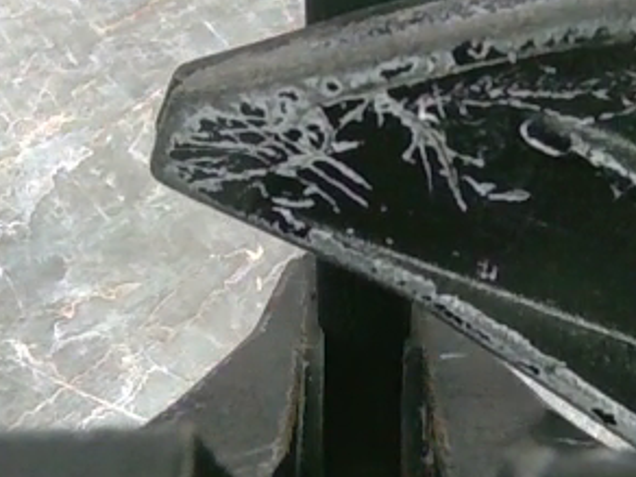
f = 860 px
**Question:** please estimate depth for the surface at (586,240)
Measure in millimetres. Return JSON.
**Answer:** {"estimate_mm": 79}

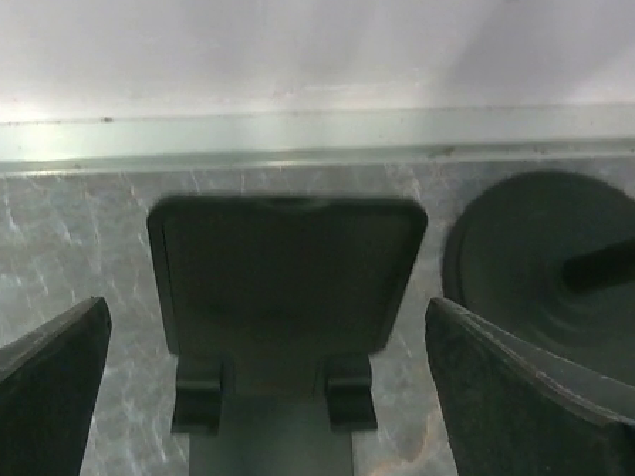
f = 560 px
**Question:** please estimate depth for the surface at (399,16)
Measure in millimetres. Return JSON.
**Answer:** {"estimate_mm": 237}

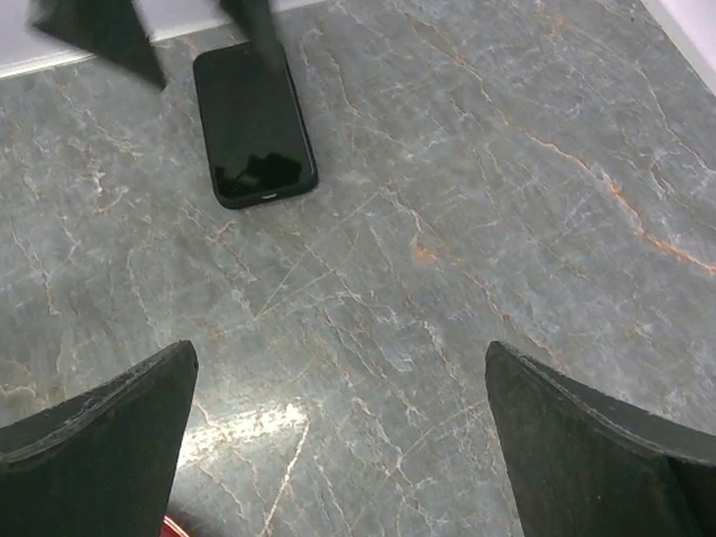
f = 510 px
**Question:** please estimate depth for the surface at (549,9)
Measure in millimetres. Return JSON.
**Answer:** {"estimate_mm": 452}

